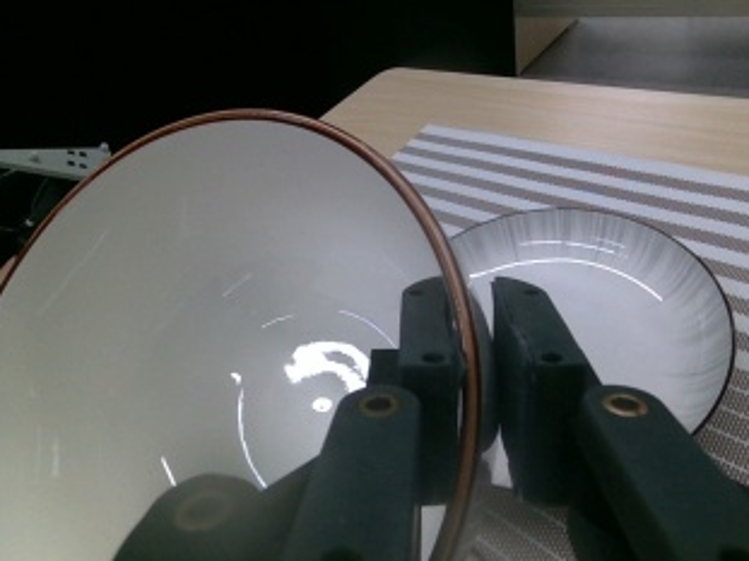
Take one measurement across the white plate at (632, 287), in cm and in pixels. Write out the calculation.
Real size ≈ 16.3 cm
Opposite edges: (481, 224), (732, 362)
Apparent size = √((732 − 481)² + (362 − 224)²) = 286 px
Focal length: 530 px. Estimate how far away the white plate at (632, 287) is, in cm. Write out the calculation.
Distance = focal length × real size ÷ apparent size = 530 × 16.3 ÷ 286 = 30.2 cm
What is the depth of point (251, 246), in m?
0.167
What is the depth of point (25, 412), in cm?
15.3
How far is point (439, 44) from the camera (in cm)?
151.1
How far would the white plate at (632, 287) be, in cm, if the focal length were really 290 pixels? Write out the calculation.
Distance = focal length × real size ÷ apparent size = 290 × 16.3 ÷ 286 = 16.5 cm
